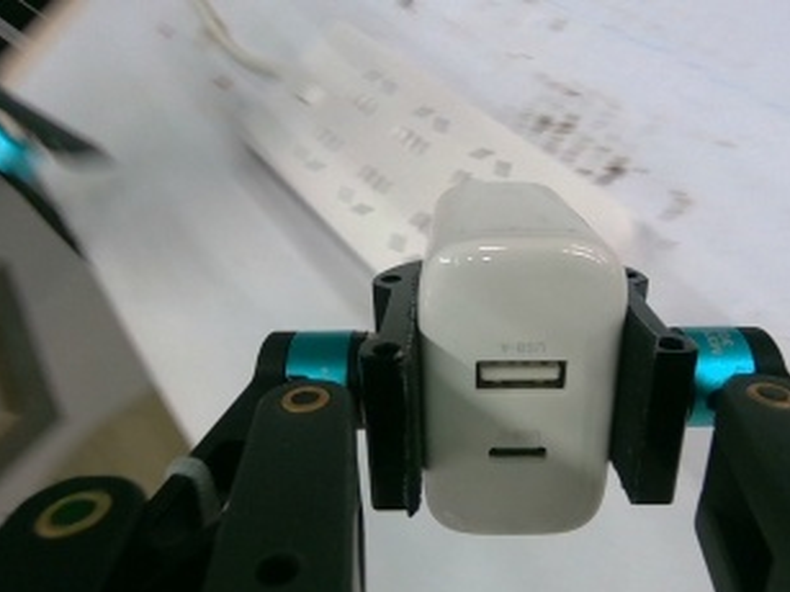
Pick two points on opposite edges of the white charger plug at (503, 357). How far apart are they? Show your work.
Physical size ≈ 3.1 cm
Edges: (423, 357), (616, 357)
Apparent size = 616 - 423 = 193 px
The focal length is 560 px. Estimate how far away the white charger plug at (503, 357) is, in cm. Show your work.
Distance from the camera = focal length × physical size / apparent size = 560 × 3.1 / 193 = 9.0 cm
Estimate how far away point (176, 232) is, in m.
0.345
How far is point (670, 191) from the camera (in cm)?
23.8
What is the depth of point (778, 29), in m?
0.245
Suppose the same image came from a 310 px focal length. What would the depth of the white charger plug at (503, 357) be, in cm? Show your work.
Distance from the camera = focal length × physical size / apparent size = 310 × 3.1 / 193 = 5.0 cm
